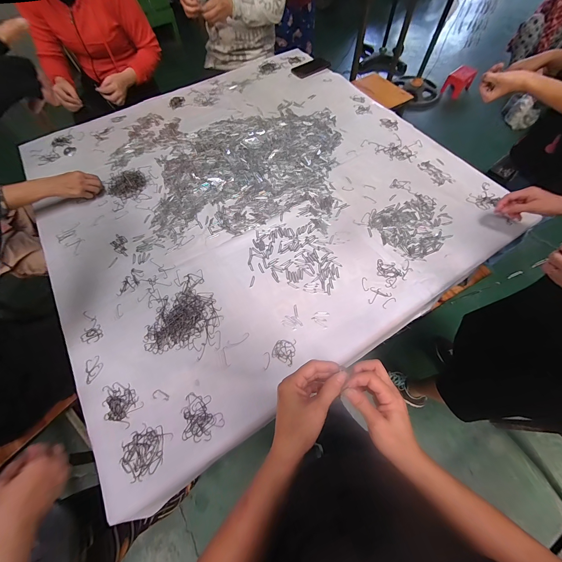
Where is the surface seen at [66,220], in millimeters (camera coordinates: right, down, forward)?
(-626, -175, 731)

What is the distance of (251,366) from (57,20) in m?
1.382

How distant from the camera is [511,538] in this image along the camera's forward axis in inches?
10.31

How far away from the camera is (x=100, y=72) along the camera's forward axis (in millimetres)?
1024

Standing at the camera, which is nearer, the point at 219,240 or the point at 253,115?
the point at 219,240

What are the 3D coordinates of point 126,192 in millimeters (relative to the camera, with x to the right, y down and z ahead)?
(-477, -274, 776)

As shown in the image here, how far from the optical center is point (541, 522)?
3.155 ft

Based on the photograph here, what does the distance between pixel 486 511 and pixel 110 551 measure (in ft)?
2.250

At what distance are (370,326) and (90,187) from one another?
86.3 centimetres

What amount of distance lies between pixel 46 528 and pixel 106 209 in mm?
722

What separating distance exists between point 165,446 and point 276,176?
0.749 m

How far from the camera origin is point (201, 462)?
1.498 feet

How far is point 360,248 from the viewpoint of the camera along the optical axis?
0.669m

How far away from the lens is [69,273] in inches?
25.32

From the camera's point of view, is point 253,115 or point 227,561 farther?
point 253,115

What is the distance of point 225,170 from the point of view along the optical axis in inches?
30.93

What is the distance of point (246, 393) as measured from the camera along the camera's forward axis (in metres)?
0.508

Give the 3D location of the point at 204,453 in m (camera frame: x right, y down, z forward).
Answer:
(-0.141, 0.318, 0.461)

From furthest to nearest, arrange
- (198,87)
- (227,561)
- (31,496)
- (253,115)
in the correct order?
(198,87), (253,115), (31,496), (227,561)

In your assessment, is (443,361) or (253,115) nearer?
(253,115)

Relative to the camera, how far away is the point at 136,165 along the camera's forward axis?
834mm

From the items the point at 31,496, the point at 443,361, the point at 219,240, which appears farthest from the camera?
the point at 443,361

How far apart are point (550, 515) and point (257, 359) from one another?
1.391 metres
